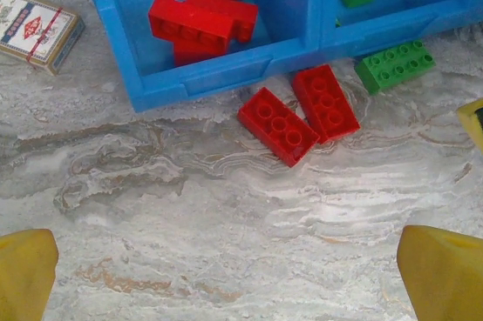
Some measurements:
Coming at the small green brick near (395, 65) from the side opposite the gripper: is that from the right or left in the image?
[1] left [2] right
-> [2]
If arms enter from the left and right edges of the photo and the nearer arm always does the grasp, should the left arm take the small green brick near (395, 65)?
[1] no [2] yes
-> [1]
